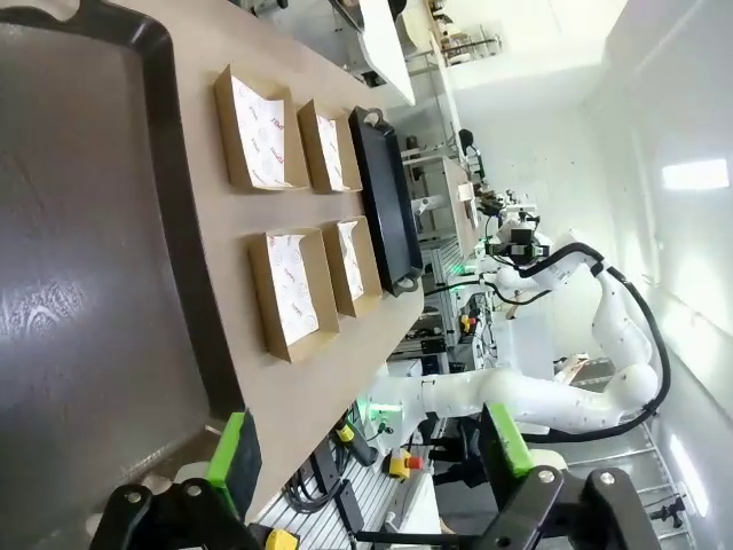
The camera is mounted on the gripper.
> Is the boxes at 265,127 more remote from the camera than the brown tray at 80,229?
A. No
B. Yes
B
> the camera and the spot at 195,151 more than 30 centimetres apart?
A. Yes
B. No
A
